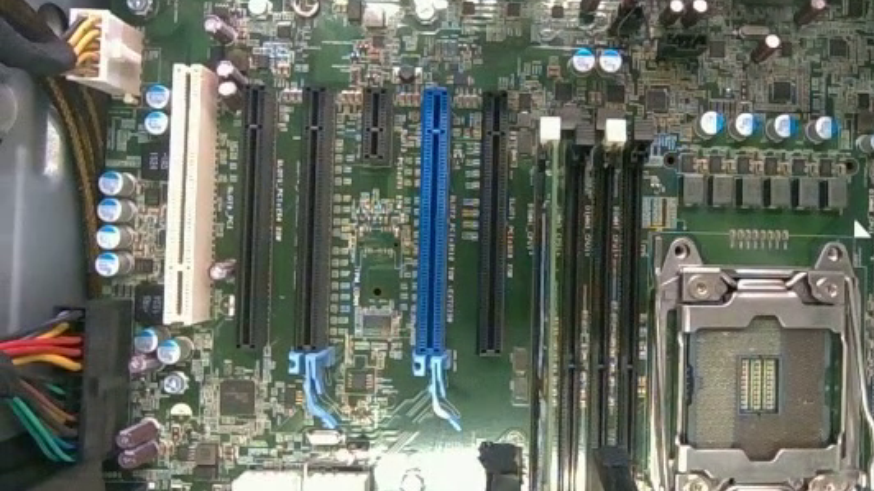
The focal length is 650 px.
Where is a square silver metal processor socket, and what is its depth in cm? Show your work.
Position in the image: (710, 299)
Opposite edges: (651, 378), (865, 387)
Span in pixels = sqrt((865 - 651)^2 + (387 - 378)^2) = 214 px
True span ≈ 7.7 cm
Depth = focal length * true span / span in pixels = 650 * 7.7 / 214 = 23.4 cm
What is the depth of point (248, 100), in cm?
21.7
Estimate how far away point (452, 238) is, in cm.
22.8
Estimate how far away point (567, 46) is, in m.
0.231
